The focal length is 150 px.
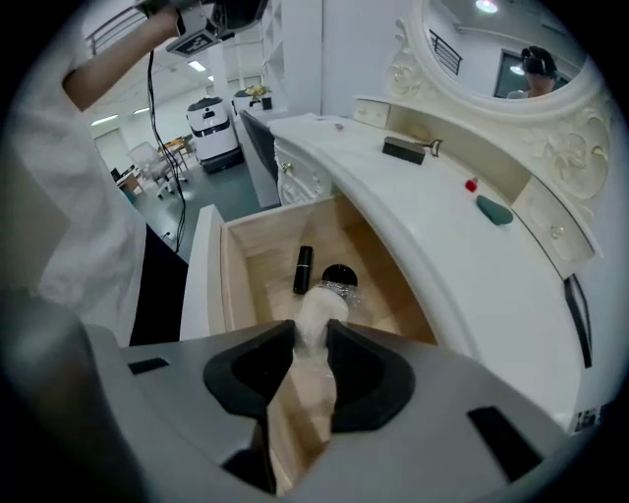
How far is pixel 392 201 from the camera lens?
113mm

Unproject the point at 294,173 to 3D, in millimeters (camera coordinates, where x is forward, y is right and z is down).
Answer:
(363, -54, -198)

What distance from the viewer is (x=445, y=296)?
6.8 centimetres

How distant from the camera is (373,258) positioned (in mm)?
236

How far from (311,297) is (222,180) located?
2193 mm

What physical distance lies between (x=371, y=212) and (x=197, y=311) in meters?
0.157

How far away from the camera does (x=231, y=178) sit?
1683mm

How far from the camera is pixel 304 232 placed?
0.779 feet

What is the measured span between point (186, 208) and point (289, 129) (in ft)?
5.949

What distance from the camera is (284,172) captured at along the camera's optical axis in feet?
1.285

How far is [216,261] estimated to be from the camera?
0.436 feet

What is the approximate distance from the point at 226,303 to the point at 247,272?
9.0 centimetres

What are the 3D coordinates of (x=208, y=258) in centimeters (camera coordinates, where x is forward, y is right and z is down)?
(11.9, -9.7, 0.9)

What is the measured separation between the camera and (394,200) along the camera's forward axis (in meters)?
0.114

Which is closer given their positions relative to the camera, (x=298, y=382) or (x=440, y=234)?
(x=440, y=234)

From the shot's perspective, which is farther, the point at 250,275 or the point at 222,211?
the point at 222,211

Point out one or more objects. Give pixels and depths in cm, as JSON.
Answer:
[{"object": "silvery cap", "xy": [317, 312], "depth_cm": 10.7}, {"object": "black lipstick", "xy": [303, 269], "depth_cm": 20.3}, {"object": "black round jar", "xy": [339, 275], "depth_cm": 20.3}]

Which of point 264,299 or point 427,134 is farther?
point 427,134
